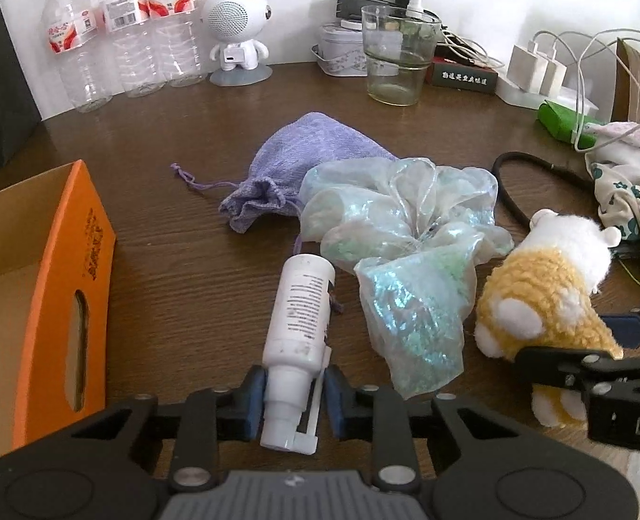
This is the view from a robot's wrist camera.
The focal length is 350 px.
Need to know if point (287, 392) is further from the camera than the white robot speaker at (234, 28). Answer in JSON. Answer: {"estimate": false}
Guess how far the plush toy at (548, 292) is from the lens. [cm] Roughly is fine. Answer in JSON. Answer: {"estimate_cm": 14}
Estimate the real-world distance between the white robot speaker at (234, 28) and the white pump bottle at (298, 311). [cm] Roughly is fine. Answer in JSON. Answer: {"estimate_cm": 37}
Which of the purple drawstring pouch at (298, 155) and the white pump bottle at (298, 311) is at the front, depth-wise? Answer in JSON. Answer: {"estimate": "white pump bottle"}
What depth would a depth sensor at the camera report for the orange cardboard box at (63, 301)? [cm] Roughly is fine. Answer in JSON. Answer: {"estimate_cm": 13}
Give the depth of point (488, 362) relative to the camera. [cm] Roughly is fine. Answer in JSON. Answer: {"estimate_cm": 18}
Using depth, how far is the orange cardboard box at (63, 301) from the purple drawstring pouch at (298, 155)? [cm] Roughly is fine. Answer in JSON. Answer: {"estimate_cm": 17}
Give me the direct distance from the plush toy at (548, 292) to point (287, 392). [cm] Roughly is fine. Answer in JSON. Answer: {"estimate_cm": 13}
